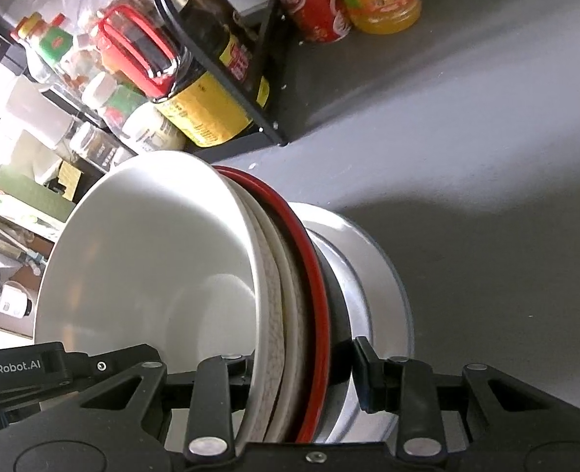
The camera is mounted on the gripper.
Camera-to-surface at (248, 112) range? 29.8 centimeters
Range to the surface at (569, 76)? 22.2 centimeters
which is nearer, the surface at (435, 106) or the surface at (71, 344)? the surface at (71, 344)
